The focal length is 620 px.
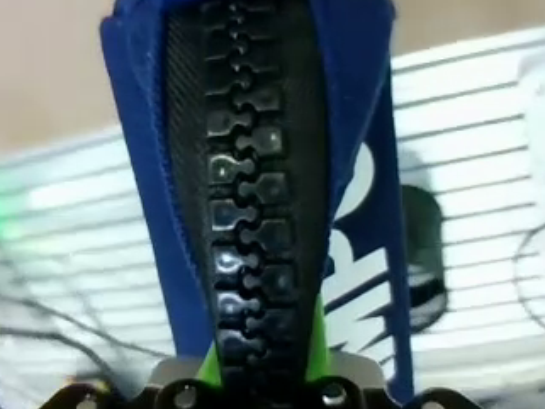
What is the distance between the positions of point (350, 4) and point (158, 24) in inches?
1.43

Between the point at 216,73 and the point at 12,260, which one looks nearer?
the point at 216,73

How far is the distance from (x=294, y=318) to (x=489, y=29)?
0.23 m

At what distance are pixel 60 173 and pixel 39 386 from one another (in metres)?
0.41

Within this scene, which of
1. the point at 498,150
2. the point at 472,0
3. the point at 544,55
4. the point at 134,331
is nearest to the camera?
the point at 472,0

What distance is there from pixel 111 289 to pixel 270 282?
1.965 ft

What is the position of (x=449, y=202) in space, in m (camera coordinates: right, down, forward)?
(0.153, 0.000, 0.522)

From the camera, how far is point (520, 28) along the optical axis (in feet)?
0.92

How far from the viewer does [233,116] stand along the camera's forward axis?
9.9 cm

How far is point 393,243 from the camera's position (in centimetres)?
16.4

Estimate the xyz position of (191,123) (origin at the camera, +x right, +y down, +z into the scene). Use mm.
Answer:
(-14, -14, 102)

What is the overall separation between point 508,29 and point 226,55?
0.23m

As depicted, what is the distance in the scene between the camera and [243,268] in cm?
10.3

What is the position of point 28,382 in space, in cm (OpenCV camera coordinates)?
(-35.4, 26.5, 83.2)

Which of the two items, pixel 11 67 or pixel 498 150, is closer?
pixel 11 67

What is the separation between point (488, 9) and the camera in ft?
0.91

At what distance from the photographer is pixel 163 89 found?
0.10 metres

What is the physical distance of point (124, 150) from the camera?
0.55 m

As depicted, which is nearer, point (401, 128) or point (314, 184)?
point (314, 184)

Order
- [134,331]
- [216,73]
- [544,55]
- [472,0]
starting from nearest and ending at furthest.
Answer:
[216,73], [472,0], [544,55], [134,331]

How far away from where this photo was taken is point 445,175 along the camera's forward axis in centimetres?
50.5

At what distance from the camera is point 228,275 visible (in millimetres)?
103

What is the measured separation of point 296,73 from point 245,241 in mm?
29
